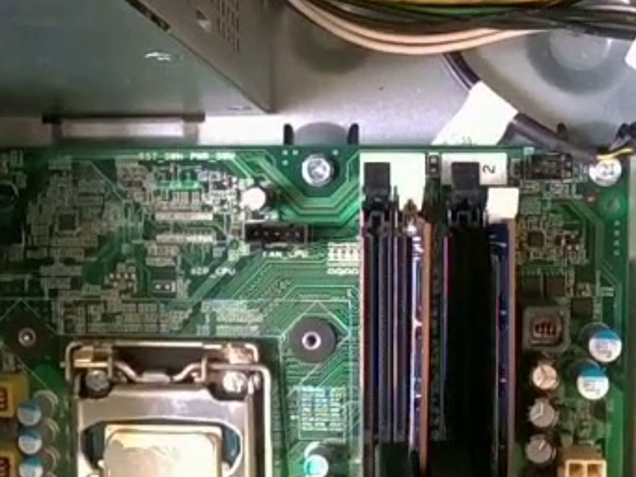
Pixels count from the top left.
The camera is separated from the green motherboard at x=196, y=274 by 7.6 in.
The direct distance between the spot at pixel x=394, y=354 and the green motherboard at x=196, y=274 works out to 2.3 in.
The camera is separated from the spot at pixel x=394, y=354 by 6.3 in.
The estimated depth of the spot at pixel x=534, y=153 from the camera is 7.2 in.
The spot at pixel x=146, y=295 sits 7.6 in from the camera.
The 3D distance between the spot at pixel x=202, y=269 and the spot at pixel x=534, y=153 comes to 3.5 in.
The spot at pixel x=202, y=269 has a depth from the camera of 7.5 in.
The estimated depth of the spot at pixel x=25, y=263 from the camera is 7.7 in.
